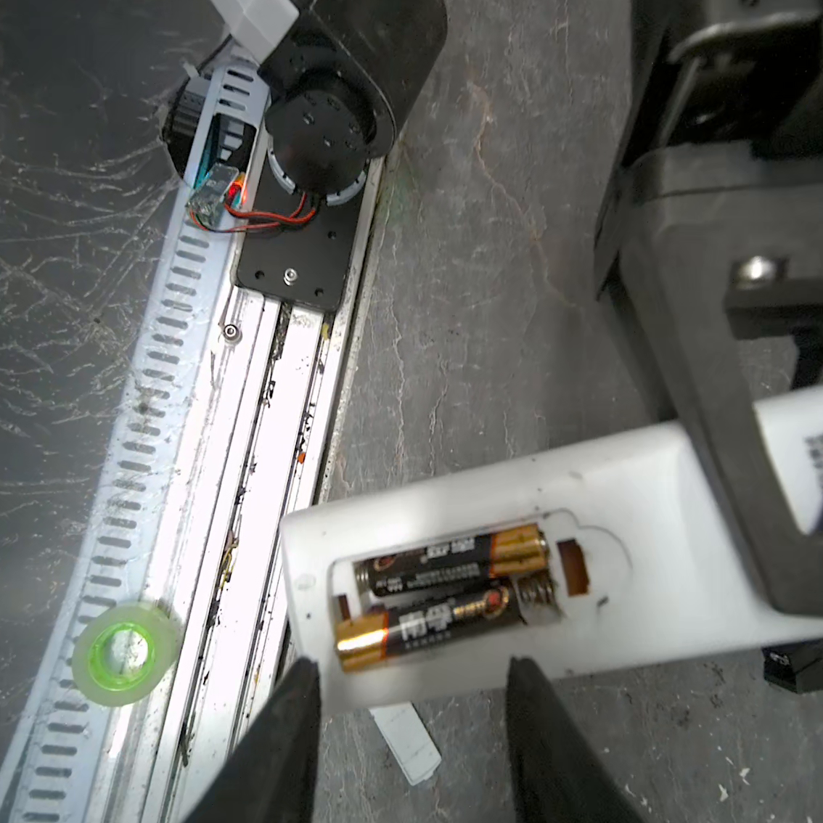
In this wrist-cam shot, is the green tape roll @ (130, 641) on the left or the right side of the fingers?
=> Left.
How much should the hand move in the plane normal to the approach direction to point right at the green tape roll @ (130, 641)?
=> 6.6 inches left; 6.3 inches down.
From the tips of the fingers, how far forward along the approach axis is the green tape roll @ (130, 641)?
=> 5.5 inches.
